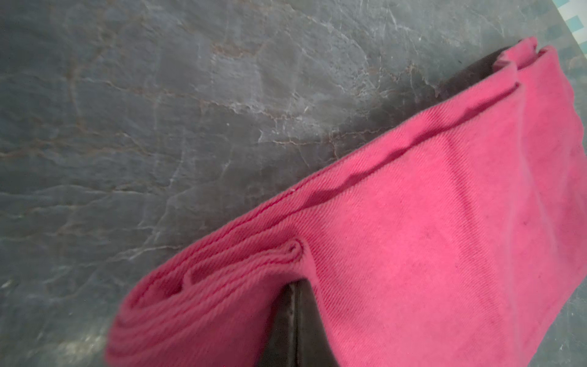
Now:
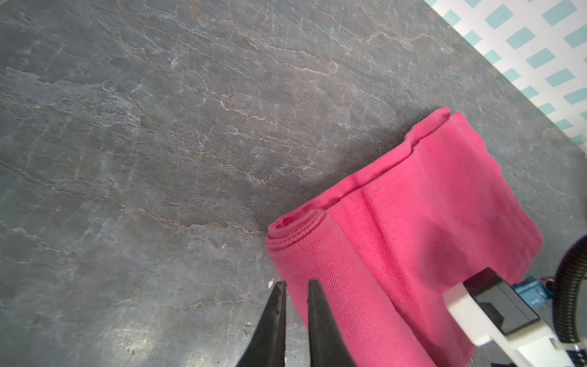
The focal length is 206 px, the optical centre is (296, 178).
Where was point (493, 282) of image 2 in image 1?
moved
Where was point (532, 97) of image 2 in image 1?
out of view
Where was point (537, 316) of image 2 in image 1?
moved
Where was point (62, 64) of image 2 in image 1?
out of view
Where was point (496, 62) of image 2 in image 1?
out of view
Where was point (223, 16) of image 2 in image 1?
out of view
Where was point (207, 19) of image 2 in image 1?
out of view
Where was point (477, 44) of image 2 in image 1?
out of view
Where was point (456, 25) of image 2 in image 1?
out of view
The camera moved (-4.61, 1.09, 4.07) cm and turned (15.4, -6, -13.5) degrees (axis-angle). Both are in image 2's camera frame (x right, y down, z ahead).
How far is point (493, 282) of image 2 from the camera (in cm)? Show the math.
Match in image 1: it moved, so can't triangulate
Depth by eye ≈ 16.0 cm
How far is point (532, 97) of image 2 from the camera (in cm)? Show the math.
Match in image 1: out of view, so can't triangulate
Depth by eye ≈ 45.5 cm
